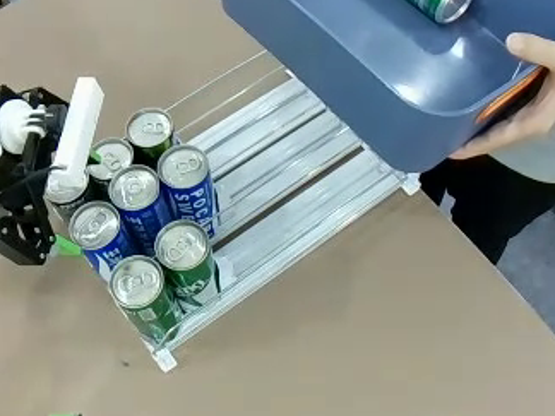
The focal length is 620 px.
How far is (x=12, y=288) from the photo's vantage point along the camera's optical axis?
27.47 inches

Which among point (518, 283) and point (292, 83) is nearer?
point (292, 83)

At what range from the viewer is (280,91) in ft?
2.678

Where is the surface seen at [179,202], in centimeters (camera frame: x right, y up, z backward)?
(-10.0, 0.6, -62.2)

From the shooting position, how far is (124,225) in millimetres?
602

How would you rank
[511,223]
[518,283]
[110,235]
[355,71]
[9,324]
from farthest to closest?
[518,283]
[511,223]
[9,324]
[110,235]
[355,71]

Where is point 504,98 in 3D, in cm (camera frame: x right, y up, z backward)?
(17.6, 8.7, -45.2)

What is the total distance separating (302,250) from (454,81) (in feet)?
0.886

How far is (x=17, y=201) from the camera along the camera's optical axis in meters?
0.458

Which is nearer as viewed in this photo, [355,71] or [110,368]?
[355,71]

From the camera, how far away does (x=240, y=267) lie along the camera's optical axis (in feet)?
2.301

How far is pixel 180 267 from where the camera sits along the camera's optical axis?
55.8 centimetres

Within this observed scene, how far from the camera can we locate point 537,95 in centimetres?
47.9

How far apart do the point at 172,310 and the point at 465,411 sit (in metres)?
0.336

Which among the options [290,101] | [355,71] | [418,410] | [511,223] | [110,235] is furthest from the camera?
[511,223]

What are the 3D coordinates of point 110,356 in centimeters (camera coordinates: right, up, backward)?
(-18.7, -16.6, -65.9)

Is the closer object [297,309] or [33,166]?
[33,166]

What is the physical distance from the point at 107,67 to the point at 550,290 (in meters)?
1.385

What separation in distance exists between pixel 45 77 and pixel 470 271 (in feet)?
2.102

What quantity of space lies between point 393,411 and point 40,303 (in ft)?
1.397

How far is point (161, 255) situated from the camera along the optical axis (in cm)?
56.3

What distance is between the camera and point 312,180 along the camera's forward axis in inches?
29.82

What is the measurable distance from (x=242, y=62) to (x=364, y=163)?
0.230m
